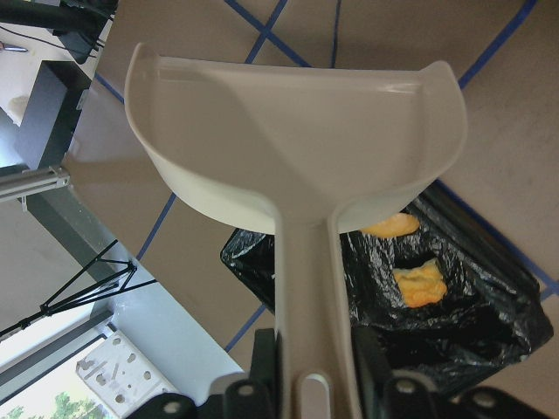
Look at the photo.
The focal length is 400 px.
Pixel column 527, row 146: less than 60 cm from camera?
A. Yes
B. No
A. Yes
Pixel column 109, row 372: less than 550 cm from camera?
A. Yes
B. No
A. Yes
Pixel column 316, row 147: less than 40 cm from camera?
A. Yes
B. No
A. Yes
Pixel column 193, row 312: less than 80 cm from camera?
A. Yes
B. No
A. Yes
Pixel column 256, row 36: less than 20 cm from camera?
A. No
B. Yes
A. No
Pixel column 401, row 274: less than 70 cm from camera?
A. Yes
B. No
A. Yes
